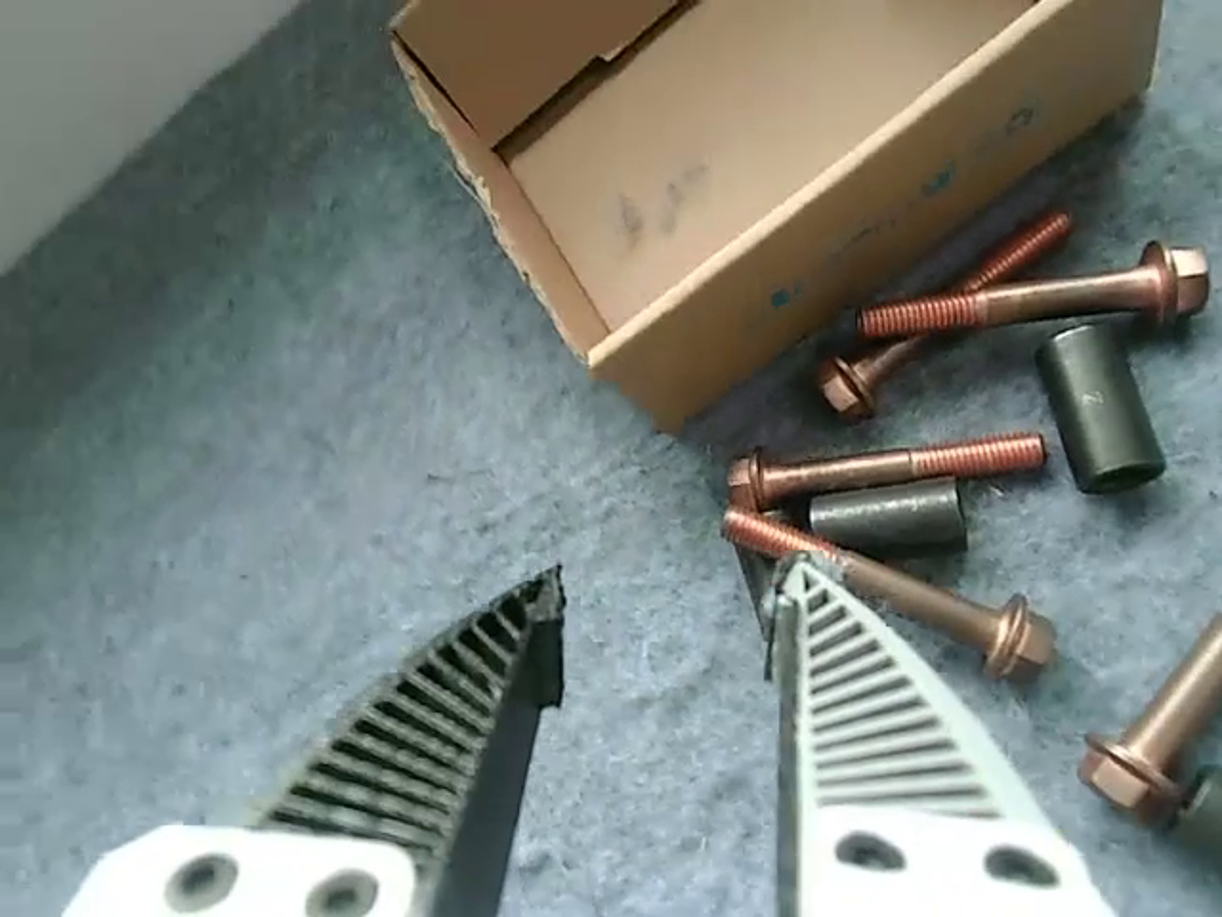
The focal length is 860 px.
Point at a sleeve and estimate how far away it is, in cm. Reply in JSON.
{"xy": [886, 516], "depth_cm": 20.1}
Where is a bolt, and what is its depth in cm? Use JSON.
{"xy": [898, 595], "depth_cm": 19.6}
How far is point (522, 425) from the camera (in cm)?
27.4
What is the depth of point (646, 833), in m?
0.220
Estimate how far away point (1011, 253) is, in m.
0.214
